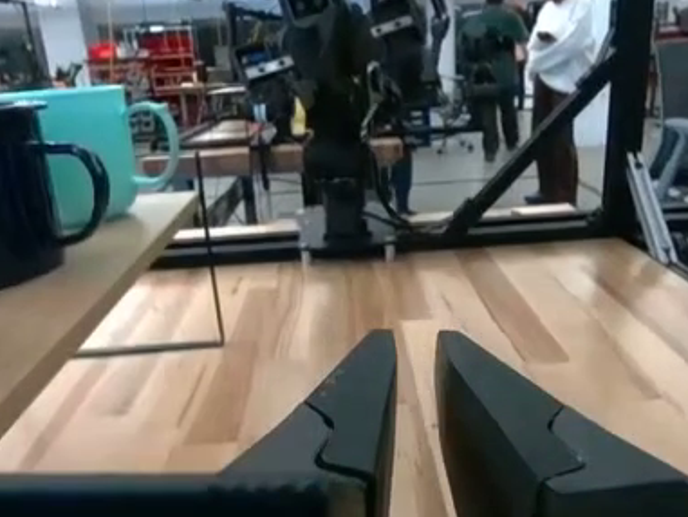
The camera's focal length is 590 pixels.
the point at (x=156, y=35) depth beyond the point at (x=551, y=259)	150.2 inches
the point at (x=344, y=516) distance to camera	1.5 inches
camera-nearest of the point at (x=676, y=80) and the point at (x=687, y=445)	The point at (x=687, y=445)
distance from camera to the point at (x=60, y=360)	9.7 inches
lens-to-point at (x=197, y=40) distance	180.5 inches
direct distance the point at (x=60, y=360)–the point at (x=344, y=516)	9.5 inches
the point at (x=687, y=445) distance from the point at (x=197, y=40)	188.2 inches
